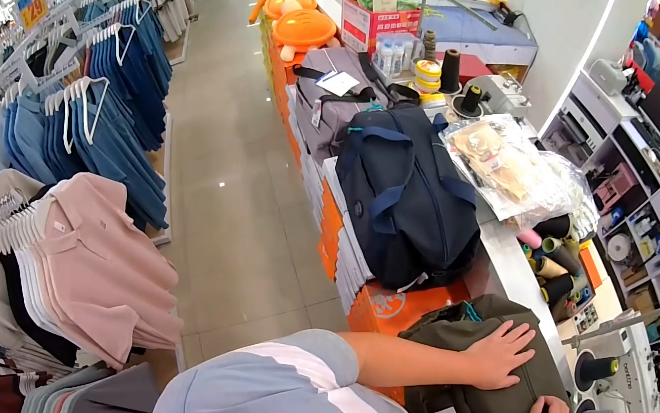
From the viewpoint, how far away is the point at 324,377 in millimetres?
239

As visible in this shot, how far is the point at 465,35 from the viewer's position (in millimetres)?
1593

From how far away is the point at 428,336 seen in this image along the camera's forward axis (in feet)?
1.839

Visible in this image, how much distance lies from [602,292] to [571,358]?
40.4 cm

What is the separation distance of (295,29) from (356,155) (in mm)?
848

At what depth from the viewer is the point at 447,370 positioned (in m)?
0.412

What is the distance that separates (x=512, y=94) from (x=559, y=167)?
1.062 ft

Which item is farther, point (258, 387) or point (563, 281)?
point (563, 281)

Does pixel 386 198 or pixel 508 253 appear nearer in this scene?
pixel 386 198

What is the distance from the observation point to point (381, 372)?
372 millimetres

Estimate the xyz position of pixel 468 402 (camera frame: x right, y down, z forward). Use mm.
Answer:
(272, 372, 456)

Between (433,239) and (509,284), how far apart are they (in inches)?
10.13

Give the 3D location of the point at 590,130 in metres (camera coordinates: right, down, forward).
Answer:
(1.769, -0.556, 1.466)

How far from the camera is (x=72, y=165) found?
0.755m

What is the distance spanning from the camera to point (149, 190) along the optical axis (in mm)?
1196

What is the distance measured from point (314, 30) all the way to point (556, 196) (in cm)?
115.6

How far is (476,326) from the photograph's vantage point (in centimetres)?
52.9

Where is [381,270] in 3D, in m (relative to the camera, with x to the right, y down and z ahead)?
(0.134, 0.165, 0.774)

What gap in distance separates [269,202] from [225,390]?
5.542 ft

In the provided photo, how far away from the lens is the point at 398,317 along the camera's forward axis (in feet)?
2.690
